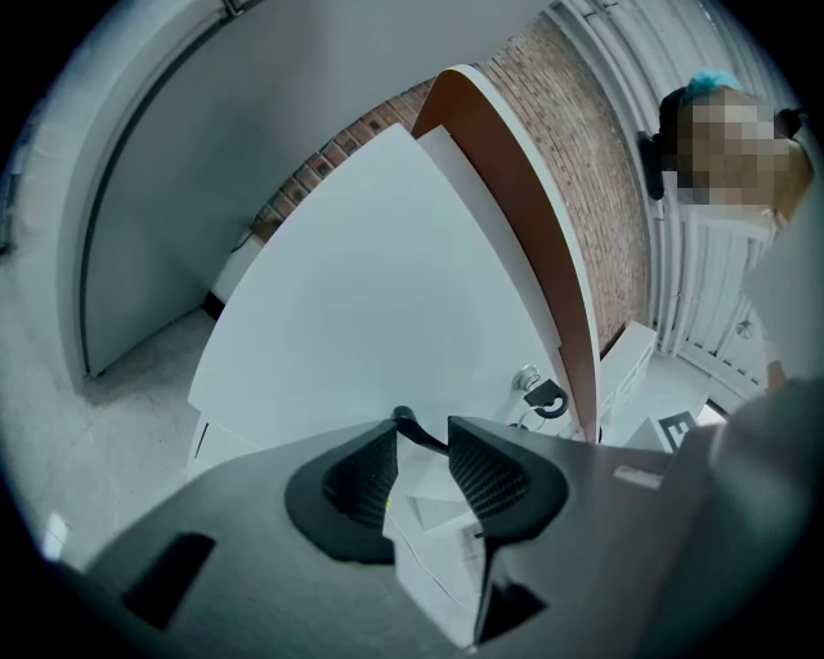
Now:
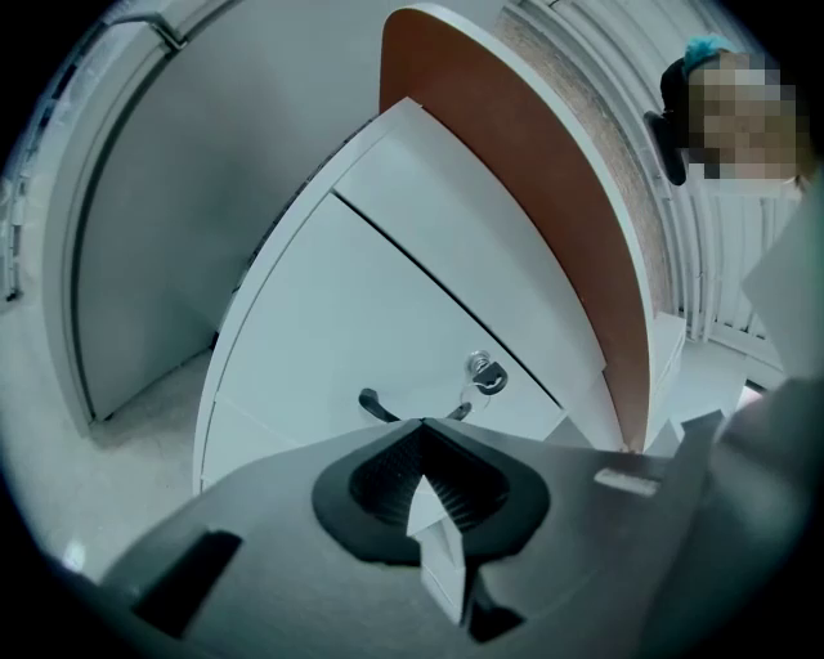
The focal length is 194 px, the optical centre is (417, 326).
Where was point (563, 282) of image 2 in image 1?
[534, 286]
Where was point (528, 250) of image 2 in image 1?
[512, 260]
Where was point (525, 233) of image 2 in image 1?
[513, 248]
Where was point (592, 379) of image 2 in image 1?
[551, 364]
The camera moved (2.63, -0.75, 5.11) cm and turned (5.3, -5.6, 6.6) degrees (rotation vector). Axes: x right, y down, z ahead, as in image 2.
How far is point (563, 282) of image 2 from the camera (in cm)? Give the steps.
Same point in image 1: (534, 286)
Lens distortion: too large to triangulate
Depth by eye ≈ 13.2 cm
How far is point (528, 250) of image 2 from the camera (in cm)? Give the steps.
Same point in image 1: (512, 260)
Lens distortion: too large to triangulate
Depth by eye ≈ 12.0 cm
